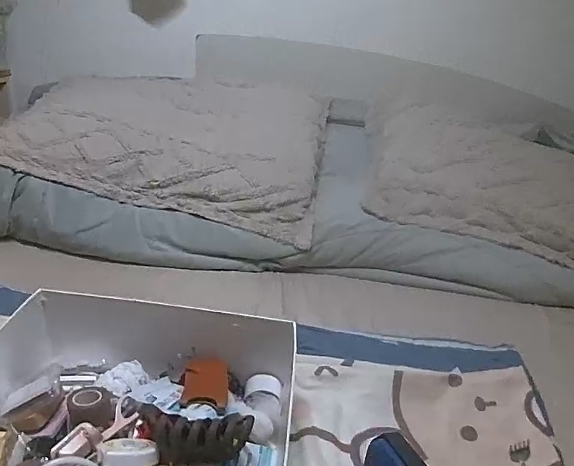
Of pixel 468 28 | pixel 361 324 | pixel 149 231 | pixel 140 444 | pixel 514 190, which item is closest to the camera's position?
pixel 140 444

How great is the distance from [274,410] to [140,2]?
109.6cm

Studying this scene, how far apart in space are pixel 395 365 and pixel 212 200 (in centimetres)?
45.8

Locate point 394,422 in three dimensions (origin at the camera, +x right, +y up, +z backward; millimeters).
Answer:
(140, -222, -517)

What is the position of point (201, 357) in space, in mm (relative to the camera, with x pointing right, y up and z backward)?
(-96, -143, -507)

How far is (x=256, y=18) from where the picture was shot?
1.125 metres

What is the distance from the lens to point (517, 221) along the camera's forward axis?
0.890 meters

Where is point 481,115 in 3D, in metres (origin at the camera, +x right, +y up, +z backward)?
(0.564, 0.342, -1.200)

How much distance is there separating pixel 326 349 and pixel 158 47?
0.933 metres

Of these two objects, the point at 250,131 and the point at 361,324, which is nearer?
the point at 361,324

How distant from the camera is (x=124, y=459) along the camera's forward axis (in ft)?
1.071

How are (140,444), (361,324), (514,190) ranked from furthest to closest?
(514,190) > (361,324) > (140,444)

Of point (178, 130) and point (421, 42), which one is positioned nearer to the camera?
point (178, 130)

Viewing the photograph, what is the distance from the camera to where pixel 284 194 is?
88.1 centimetres

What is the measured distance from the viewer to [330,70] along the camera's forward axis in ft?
3.833

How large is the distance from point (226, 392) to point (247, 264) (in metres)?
0.443

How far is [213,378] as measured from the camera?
1.482 ft

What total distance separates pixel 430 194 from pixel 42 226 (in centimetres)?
77.5

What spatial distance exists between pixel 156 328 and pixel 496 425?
0.453 m

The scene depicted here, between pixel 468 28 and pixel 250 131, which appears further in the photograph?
pixel 468 28

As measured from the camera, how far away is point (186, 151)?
35.76 inches

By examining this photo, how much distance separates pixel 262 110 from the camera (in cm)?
103.5

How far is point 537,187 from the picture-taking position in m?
0.937
